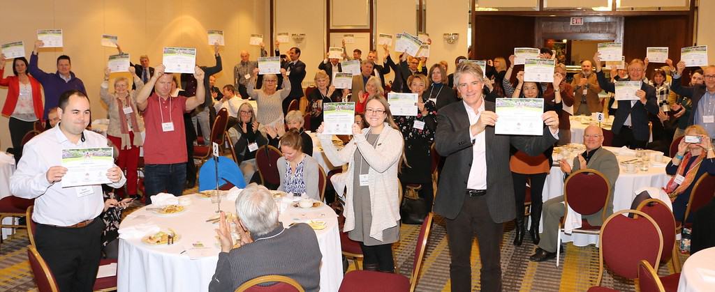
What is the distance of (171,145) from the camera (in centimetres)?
546

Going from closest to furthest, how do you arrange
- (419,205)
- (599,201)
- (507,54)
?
(599,201)
(419,205)
(507,54)

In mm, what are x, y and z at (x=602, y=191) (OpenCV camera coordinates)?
(2111, 391, 5359)

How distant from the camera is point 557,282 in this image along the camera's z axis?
5375 mm

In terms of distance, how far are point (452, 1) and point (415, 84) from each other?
26.9 feet

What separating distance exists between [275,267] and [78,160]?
1412 mm

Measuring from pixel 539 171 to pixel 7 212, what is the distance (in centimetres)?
514

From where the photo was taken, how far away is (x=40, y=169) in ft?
11.8

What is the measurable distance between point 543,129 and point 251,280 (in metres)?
1.87

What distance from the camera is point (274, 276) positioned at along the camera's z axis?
2643mm

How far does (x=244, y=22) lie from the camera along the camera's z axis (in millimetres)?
15586

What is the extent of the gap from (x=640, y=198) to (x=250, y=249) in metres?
3.35

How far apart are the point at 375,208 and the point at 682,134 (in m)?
6.11

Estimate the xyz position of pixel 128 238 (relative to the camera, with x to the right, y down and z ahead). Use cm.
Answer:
(-140, 57, 378)

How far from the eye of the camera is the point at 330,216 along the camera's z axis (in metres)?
4.33

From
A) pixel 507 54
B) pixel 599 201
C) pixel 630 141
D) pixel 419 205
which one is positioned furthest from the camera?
pixel 507 54

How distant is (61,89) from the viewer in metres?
9.13

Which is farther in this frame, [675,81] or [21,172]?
[675,81]

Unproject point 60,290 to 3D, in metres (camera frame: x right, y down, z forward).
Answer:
(-1.76, 0.86, 3.68)

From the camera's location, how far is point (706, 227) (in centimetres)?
469

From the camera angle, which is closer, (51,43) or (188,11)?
(51,43)

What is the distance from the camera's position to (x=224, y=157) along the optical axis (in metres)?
5.40

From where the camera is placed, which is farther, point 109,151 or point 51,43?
point 51,43
